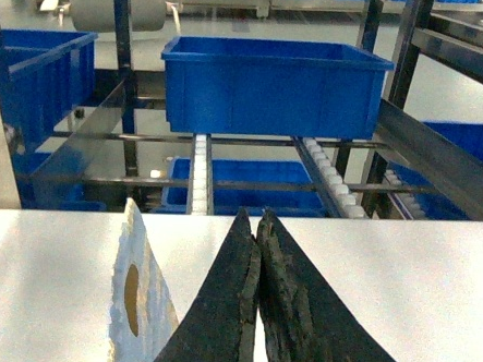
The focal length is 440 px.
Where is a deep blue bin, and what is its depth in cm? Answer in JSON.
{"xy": [331, 95], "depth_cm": 89.2}
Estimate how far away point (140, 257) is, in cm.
27.0
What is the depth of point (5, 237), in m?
0.463
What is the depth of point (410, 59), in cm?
109.1
